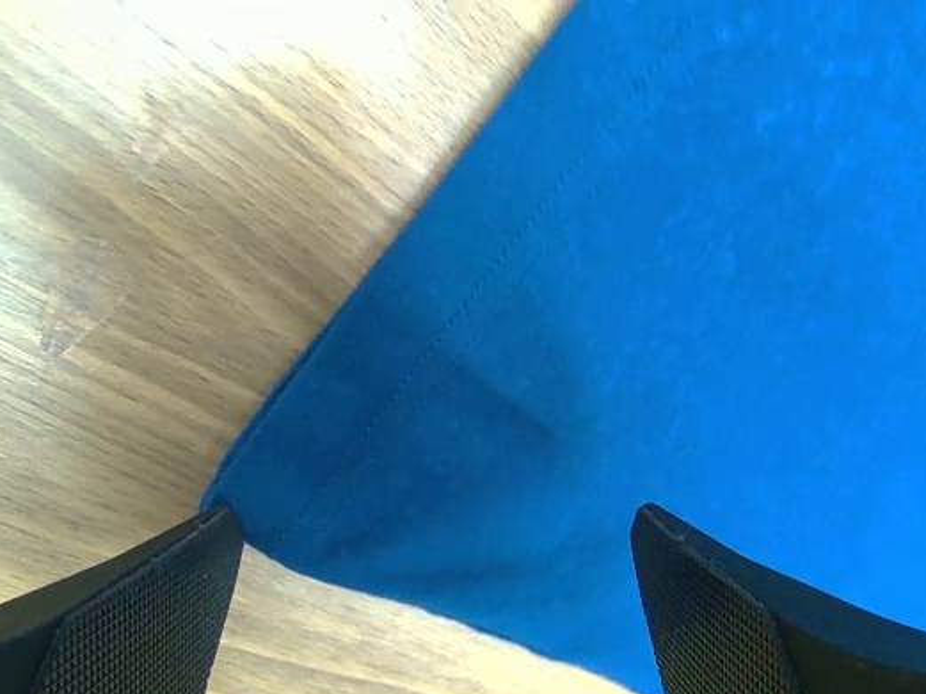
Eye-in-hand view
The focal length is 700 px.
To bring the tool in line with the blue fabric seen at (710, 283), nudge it right.
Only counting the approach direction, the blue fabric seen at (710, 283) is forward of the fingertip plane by 4.8 cm.
